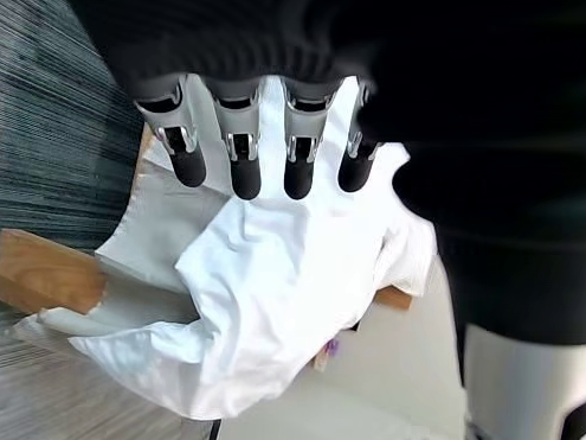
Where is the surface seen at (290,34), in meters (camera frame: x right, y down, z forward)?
(-0.001, -0.030, 0.064)

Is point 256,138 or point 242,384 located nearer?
point 256,138

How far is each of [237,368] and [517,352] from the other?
0.448m

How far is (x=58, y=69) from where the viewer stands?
69.9 cm

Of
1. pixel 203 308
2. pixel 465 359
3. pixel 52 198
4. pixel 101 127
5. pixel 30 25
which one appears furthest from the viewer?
pixel 101 127

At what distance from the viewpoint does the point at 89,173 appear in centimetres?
80.6

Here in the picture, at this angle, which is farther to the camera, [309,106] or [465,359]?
[309,106]

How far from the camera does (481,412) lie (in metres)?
0.070

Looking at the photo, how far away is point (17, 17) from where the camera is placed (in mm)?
616

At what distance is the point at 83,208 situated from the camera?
810 millimetres

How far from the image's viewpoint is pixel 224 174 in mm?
535

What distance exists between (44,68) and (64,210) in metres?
0.272

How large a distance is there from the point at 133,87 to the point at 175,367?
1.555ft

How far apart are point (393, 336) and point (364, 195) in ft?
3.755

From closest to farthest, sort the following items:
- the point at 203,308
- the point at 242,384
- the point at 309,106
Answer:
the point at 309,106 → the point at 203,308 → the point at 242,384

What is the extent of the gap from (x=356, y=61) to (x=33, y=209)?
2.715 ft

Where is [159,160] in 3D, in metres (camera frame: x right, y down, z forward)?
(-0.193, -0.084, 0.531)

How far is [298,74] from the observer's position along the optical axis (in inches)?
2.93

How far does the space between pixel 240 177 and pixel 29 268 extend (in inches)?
26.33

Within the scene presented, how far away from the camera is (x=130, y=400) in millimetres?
1086

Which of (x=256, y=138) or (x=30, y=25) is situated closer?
(x=256, y=138)

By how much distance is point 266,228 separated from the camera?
0.471 meters

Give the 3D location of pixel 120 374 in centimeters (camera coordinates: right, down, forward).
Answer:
(-26.2, 23.4, 52.7)
